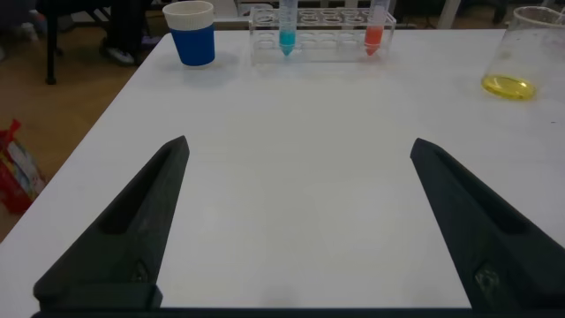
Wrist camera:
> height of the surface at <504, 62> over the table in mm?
Its height is 47 mm.
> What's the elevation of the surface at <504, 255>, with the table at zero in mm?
It's 155 mm up.
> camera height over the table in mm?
It's 226 mm up.
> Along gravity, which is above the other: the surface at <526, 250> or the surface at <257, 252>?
The surface at <526, 250> is higher.
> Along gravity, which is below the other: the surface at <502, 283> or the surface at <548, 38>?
The surface at <548, 38> is lower.
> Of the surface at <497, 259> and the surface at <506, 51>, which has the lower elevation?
It's the surface at <506, 51>.
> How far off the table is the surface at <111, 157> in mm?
It's 0 mm up.
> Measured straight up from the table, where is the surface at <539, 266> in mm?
Its height is 157 mm.
